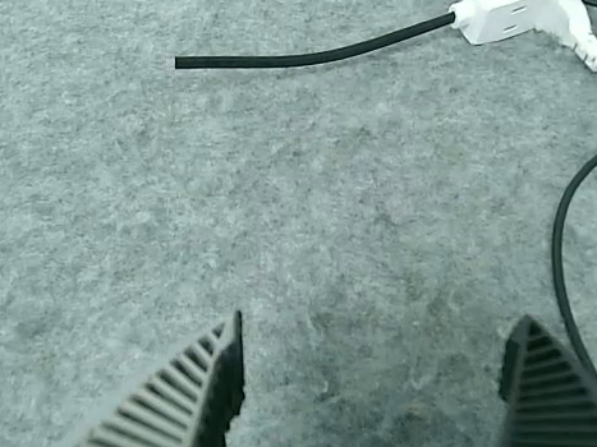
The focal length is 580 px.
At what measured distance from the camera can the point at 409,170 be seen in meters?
0.21

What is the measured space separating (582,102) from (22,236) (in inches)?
8.26

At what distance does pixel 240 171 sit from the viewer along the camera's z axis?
207 millimetres

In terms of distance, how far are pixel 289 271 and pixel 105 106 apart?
0.318ft

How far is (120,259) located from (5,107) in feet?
0.27

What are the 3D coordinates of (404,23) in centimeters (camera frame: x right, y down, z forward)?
(4.2, -8.0, 23.3)

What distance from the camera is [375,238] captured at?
0.20 m

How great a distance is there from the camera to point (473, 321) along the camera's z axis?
0.19 meters

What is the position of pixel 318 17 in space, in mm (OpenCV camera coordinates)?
(8, -83, 233)

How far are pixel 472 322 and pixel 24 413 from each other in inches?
5.63

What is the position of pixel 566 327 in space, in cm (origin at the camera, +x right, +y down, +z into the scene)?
(8.8, 3.4, 19.1)

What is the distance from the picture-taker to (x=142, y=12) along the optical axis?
242 millimetres

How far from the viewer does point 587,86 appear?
0.740 ft

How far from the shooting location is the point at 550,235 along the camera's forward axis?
0.20 metres

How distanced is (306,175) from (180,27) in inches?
3.38

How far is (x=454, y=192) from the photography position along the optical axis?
20.8cm

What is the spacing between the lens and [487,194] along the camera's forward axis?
208 millimetres

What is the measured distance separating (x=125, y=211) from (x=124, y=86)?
55mm
